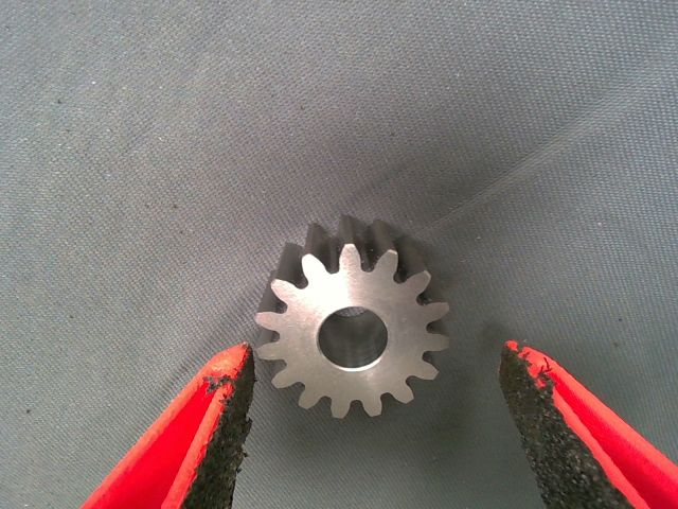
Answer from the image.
the surface at (342, 451) distance from lens ... 12.4 centimetres
the surface at (561, 292) depth estimate ... 11.0 centimetres
sensor-to-surface at (489, 258) distance ... 10.6 centimetres
Distance (the surface at (603, 80), the surface at (342, 451)) ... 12.0 centimetres
